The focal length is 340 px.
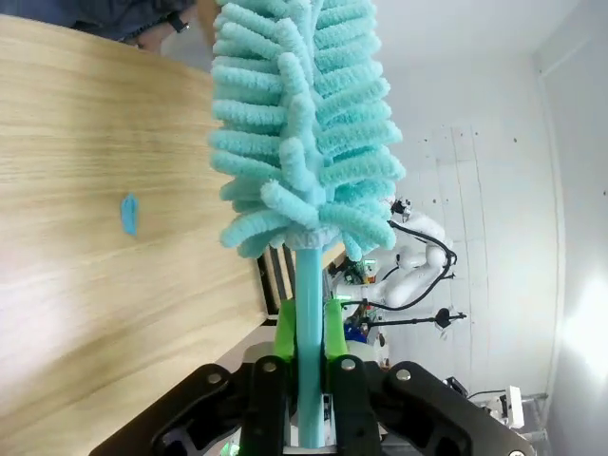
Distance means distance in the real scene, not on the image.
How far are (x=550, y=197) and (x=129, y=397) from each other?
3366 mm

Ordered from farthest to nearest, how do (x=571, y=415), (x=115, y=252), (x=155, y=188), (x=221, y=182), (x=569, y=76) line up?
(x=571, y=415)
(x=569, y=76)
(x=221, y=182)
(x=155, y=188)
(x=115, y=252)

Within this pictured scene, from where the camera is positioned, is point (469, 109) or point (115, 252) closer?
point (115, 252)

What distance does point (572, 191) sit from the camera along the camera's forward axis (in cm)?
221.7

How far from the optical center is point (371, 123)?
0.361 feet

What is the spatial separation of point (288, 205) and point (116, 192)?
0.101 m

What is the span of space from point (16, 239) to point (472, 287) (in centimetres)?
341.4

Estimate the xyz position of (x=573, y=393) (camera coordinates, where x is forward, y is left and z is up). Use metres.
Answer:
(2.222, -2.477, -1.478)

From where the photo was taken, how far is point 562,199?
242.7 centimetres

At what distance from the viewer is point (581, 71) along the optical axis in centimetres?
159.4

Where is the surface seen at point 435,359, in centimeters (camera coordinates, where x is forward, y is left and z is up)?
(325.1, -136.5, -131.3)

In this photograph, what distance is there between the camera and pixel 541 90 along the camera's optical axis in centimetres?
239.3

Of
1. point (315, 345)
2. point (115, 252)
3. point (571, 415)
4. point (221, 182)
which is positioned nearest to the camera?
point (315, 345)

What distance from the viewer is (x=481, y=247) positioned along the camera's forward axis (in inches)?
114.85

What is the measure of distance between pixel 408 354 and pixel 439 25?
3.077 meters

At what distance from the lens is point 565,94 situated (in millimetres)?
1941

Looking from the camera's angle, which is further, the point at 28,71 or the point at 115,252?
the point at 115,252

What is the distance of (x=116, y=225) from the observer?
0.150 meters

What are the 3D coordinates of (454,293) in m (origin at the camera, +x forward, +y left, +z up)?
(3.076, -1.446, -0.576)

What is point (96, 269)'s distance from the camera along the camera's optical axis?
136 millimetres

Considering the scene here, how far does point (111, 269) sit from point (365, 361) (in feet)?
0.391

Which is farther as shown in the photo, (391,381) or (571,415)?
(571,415)

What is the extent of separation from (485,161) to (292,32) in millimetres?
3196
